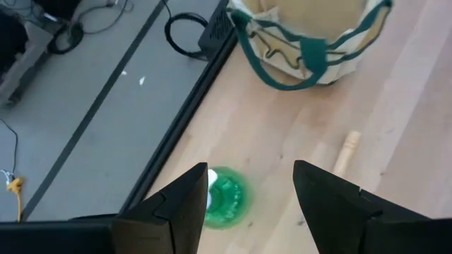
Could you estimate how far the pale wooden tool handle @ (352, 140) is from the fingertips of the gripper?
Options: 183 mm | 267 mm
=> 267 mm
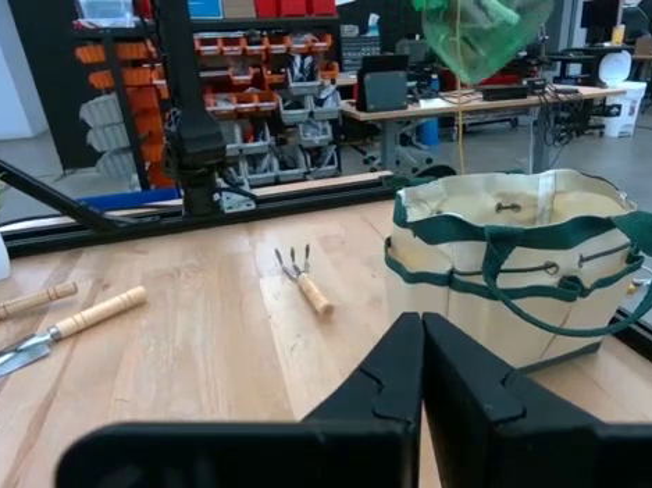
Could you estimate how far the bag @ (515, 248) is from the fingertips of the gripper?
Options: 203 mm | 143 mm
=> 203 mm
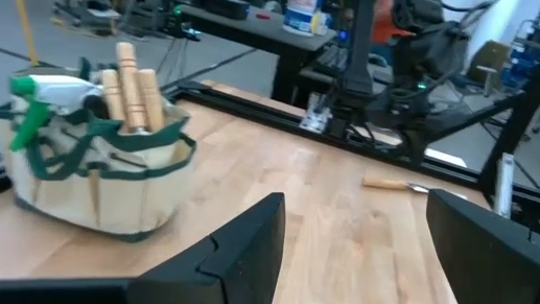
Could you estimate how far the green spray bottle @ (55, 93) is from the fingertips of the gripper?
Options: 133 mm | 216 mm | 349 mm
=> 349 mm
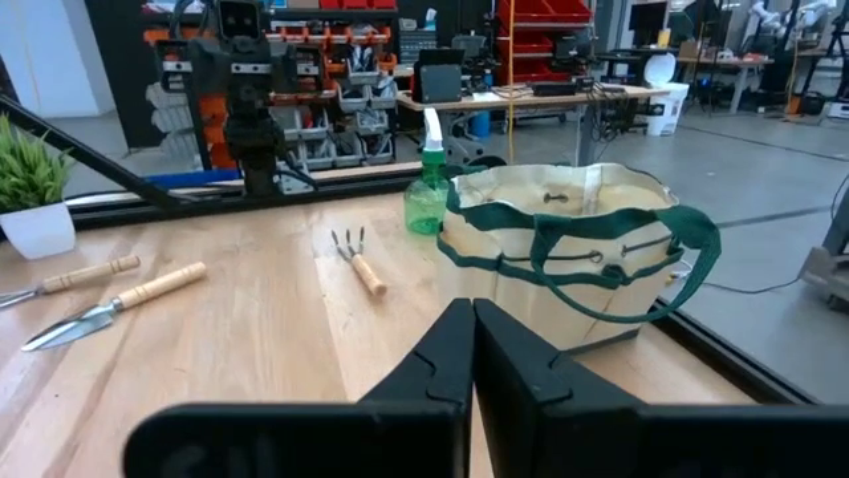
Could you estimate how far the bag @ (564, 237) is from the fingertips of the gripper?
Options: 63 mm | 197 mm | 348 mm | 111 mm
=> 197 mm
